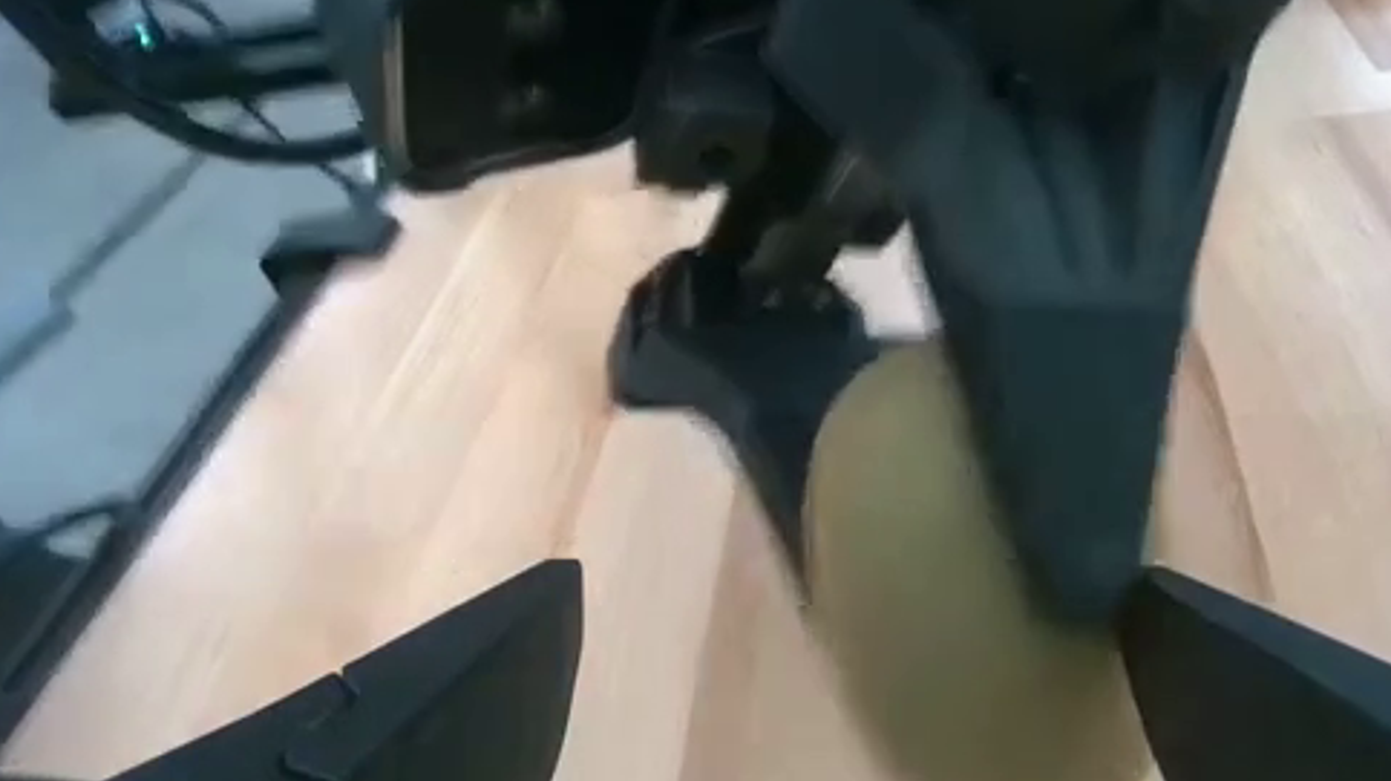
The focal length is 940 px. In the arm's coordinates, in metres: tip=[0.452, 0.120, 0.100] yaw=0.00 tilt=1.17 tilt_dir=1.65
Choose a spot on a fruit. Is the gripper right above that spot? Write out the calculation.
Fruit: at (974, 646)
Going straight down, the gripper lands at: (874, 620)
Gap right in the picture ≈ 0.011 m
Gap up in the picture ≈ -0.005 m
Picture right, in the arm's axes = (cos(yaw), sin(yaw)) = (cos(0.00), sin(0.00)) = (1.000, 0.000)
Picture up, in the arm's axes = (-sin(yaw), cos(yaw)) = (0.000, 1.000)
Move = gap right * picture right + gap up * picture up = 0.011 * (1.000, 0.000) + (-0.005) * (0.000, 1.000) = (0.011, -0.005) m
Goal = tip + move = (0.452, 0.120) + (0.011, -0.005) = (0.463, 0.115) m
Length of the move = sqrt(0.011^2 + (-0.005)^2) = 0.012 m
Lined up (within 0.02 m)? 0.012 < 0.02, so yes
